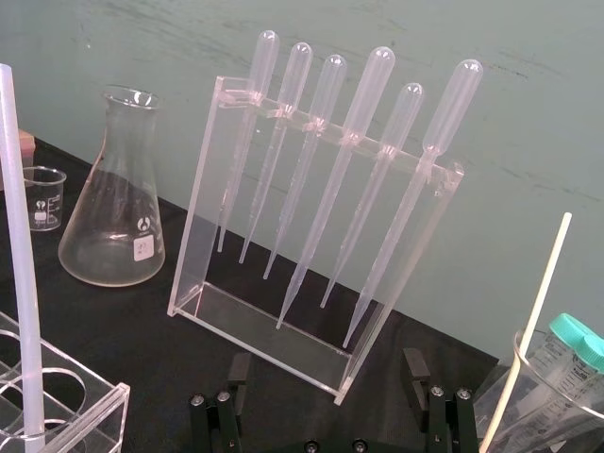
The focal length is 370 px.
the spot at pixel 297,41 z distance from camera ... 60.7 cm
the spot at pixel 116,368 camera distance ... 24.8 cm
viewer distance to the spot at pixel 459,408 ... 14.2 cm
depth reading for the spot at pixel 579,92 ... 50.2 cm
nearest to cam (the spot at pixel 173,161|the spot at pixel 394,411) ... the spot at pixel 394,411
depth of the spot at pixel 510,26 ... 50.4 cm
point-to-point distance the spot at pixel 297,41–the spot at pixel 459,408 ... 60.7 cm
